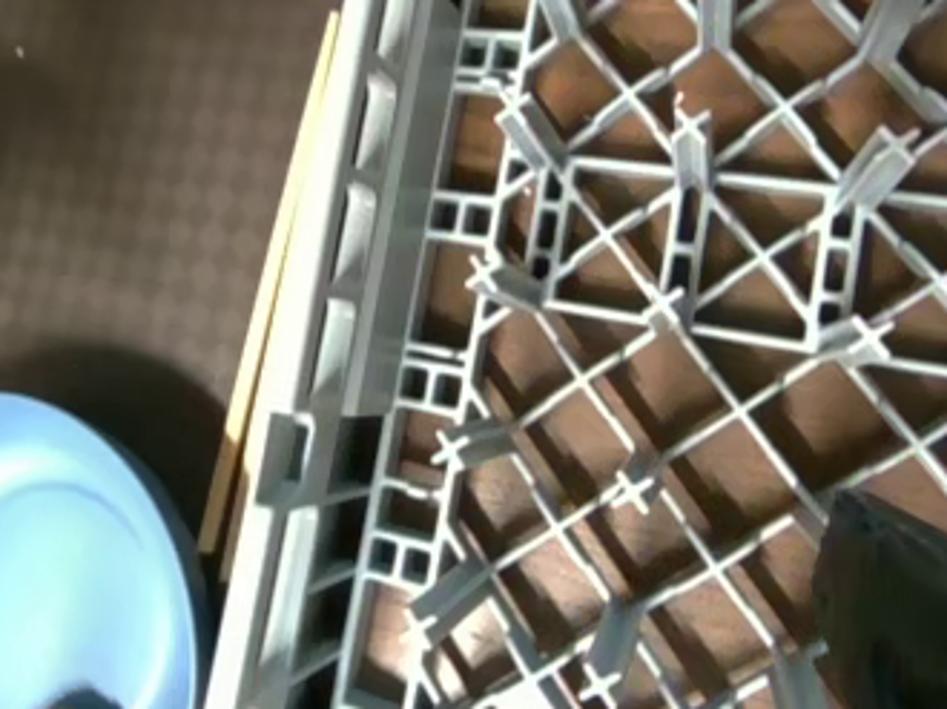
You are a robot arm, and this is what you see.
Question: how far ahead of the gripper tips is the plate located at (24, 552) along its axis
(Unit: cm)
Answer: 25.4

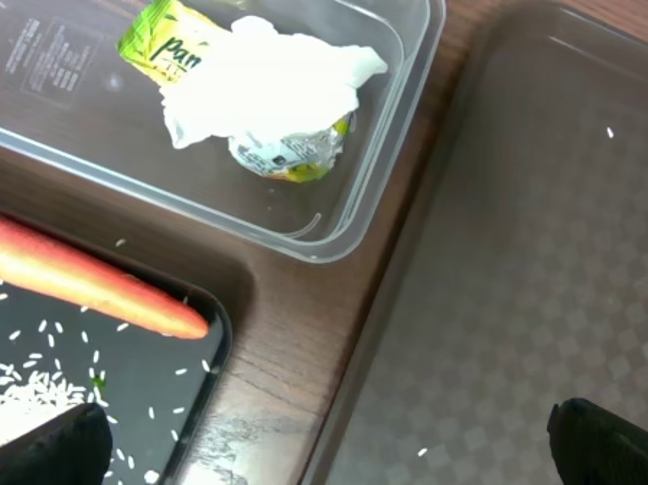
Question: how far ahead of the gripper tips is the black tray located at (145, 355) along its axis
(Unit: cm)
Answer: 13.6

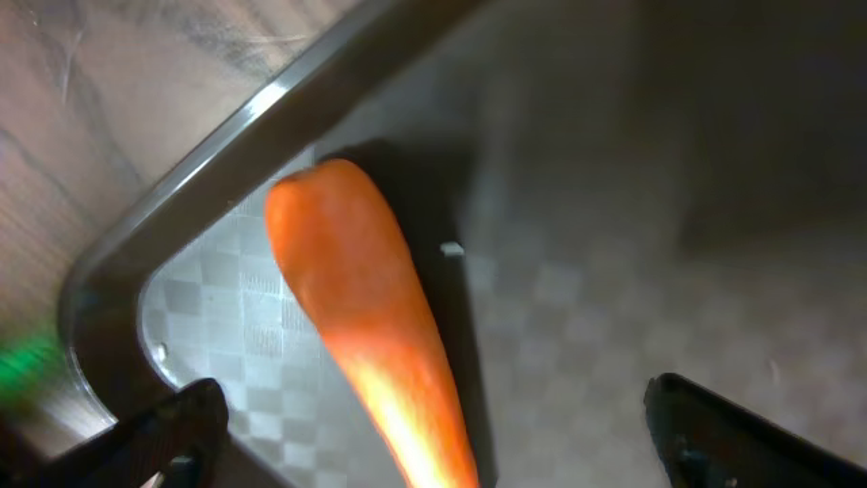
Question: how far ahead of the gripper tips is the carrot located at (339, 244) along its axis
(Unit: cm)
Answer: 2.3

